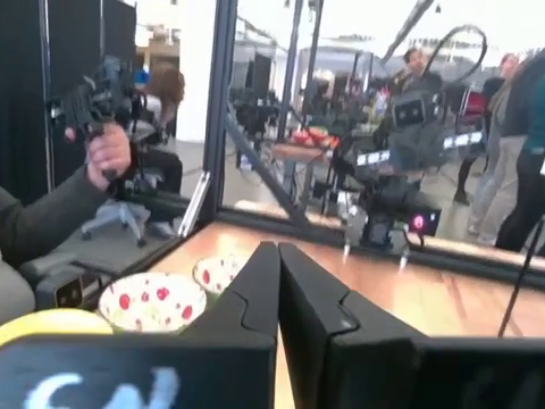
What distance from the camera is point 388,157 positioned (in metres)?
0.608

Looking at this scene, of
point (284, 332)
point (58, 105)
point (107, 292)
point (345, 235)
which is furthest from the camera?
point (345, 235)

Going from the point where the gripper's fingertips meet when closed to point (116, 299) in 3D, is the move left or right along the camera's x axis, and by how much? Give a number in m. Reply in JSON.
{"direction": "left", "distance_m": 0.179}

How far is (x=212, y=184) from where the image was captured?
2.673 feet

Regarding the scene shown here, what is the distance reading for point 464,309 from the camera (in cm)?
59.6

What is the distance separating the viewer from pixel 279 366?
41.0 centimetres

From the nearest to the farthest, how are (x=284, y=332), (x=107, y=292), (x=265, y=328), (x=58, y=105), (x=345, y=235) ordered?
(x=265, y=328)
(x=284, y=332)
(x=107, y=292)
(x=58, y=105)
(x=345, y=235)

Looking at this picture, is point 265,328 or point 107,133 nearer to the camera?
point 265,328

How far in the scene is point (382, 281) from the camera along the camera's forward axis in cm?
65.6

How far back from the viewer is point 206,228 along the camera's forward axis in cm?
77.8

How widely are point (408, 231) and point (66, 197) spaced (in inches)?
26.01

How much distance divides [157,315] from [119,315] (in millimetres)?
46

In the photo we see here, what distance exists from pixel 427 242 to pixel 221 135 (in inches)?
19.40

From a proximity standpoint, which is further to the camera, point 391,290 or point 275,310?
point 391,290

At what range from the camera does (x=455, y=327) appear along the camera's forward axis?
54.1 cm

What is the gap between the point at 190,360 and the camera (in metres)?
0.034

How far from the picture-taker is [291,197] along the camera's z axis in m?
0.822

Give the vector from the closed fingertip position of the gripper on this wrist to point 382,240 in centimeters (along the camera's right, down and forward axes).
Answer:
(21.5, 5.3, 65.0)

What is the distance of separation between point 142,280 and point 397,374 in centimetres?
44.1

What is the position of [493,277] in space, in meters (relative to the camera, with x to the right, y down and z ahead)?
(0.403, 0.134, 0.717)

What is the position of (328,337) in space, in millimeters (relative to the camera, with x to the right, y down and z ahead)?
(9, 23, 64)

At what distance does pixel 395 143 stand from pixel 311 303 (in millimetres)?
565

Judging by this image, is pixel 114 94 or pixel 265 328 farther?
pixel 114 94

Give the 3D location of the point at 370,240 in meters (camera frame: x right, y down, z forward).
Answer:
(0.196, 0.072, 0.771)

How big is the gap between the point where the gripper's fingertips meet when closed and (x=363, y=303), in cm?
4.1

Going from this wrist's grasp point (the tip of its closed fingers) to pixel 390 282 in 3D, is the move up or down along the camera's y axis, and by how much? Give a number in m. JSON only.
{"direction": "down", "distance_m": 0.115}

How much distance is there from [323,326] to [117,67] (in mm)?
614
